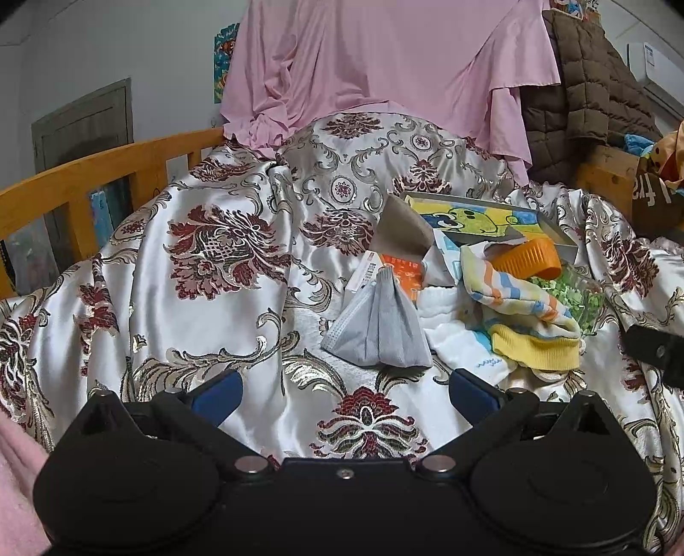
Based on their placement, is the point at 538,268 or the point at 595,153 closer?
the point at 538,268

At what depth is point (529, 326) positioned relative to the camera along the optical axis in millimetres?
285

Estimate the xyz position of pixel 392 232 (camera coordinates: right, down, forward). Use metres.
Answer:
(0.069, -0.096, 0.474)

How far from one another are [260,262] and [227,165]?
0.434m

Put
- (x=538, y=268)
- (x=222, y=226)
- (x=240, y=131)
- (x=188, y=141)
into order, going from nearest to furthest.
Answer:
(x=538, y=268)
(x=222, y=226)
(x=188, y=141)
(x=240, y=131)

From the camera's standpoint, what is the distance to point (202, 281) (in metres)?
0.288

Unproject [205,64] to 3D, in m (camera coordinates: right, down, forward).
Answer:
(-0.617, -1.016, 1.032)

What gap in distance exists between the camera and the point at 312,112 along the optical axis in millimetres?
1072

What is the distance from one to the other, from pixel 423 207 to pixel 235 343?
588 millimetres

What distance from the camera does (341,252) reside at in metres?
0.472

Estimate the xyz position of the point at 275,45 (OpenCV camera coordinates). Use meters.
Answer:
(-0.279, -0.991, 0.963)

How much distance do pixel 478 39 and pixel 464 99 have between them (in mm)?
296

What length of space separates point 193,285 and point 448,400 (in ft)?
0.816

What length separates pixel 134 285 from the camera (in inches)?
9.53

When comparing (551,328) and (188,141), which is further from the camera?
(188,141)

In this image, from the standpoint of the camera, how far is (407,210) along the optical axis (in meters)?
0.442

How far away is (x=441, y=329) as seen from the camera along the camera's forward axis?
0.292m

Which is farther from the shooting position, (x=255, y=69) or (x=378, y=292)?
(x=255, y=69)

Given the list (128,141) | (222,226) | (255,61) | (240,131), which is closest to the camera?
(222,226)

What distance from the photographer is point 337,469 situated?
5.9 centimetres

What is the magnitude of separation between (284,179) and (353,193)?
0.176m

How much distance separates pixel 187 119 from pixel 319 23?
712 millimetres

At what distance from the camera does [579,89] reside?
0.590 m
